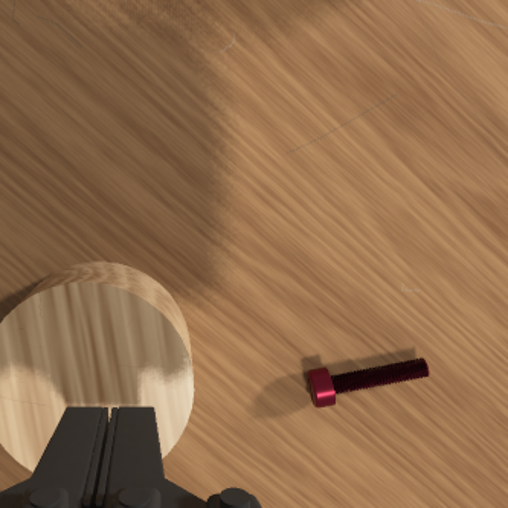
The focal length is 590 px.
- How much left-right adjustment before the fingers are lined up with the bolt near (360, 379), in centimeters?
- Roughly 7.0 cm right for the bolt near (360, 379).
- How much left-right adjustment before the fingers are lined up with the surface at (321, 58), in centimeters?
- Roughly 5.7 cm right for the surface at (321, 58).
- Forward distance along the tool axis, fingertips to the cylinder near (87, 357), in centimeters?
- Estimated 2.8 cm.
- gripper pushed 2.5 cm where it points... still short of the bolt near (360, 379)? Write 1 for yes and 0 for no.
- 1
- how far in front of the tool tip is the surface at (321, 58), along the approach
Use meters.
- I'd say 0.059 m.
